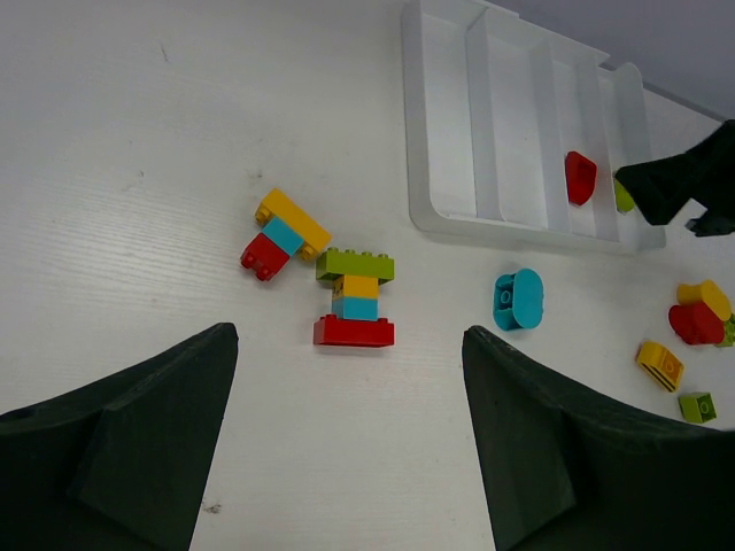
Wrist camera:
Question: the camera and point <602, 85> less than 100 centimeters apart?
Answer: Yes.

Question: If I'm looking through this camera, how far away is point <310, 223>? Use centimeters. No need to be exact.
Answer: 37

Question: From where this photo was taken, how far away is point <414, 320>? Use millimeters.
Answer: 428

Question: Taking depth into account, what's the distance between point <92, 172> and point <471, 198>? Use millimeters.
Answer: 355

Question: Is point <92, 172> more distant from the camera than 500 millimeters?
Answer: No.

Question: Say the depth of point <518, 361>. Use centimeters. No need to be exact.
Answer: 11

